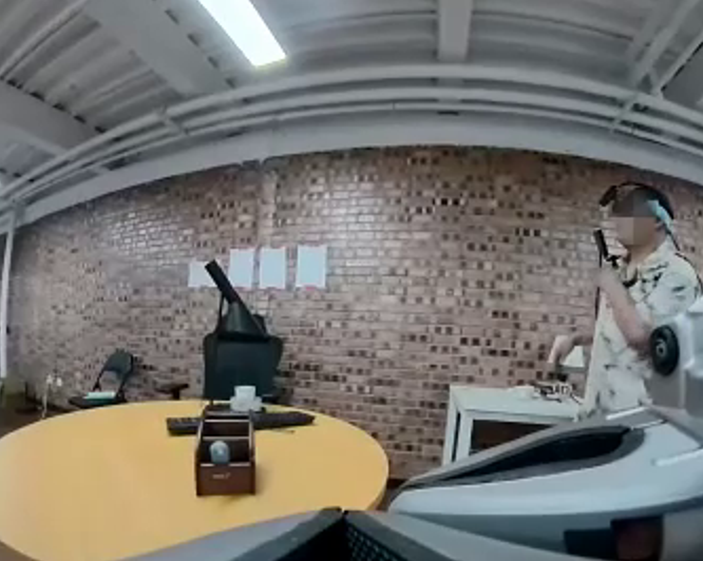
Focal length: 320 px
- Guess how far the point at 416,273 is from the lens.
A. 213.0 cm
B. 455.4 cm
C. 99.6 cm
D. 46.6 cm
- A
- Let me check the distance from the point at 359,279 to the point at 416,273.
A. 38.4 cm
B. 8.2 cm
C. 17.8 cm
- A
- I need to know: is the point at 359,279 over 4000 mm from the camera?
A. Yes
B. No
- B
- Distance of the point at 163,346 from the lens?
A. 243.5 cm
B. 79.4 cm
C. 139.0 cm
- A
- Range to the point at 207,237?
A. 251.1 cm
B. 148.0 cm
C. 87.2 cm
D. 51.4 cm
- A
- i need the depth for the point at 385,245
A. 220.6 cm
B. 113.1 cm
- A
